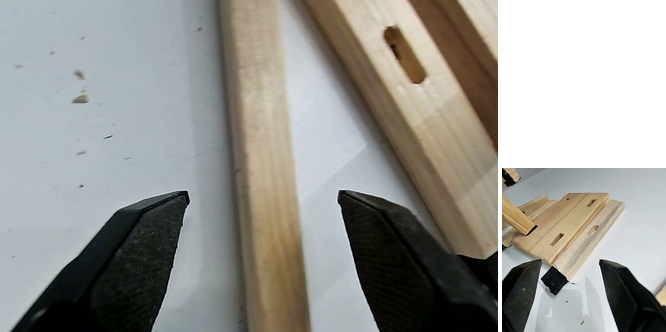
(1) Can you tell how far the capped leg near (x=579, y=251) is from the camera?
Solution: About 17.3 cm from the camera.
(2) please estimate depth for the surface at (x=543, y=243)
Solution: It's 19.7 cm away.
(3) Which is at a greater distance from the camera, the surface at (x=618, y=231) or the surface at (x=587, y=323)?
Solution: The more distant is the surface at (x=618, y=231).
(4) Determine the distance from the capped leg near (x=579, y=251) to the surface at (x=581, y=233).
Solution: That's roughly 4.7 cm.
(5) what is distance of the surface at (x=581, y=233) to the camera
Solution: It's 20.5 cm away.
